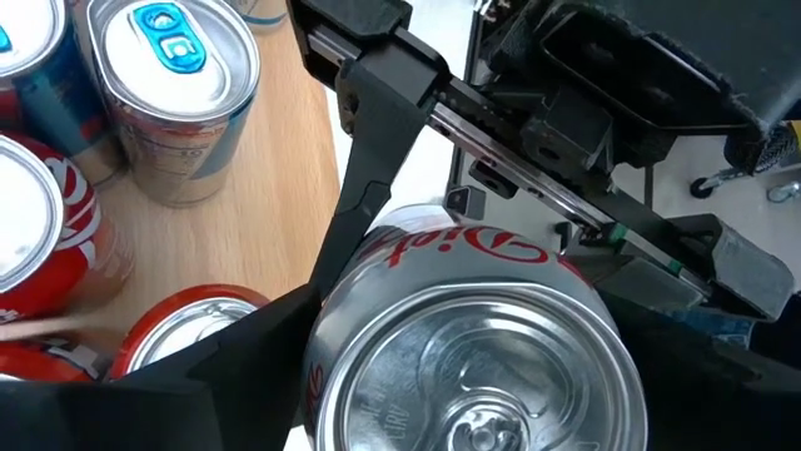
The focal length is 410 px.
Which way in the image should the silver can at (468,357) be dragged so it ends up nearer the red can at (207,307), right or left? Left
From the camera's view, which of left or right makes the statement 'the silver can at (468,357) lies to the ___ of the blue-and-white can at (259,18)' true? Right
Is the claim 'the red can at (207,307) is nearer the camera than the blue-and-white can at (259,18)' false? No
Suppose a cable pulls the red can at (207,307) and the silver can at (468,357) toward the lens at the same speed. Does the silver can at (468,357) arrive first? Yes
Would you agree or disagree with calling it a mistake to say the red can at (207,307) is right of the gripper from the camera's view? Agree
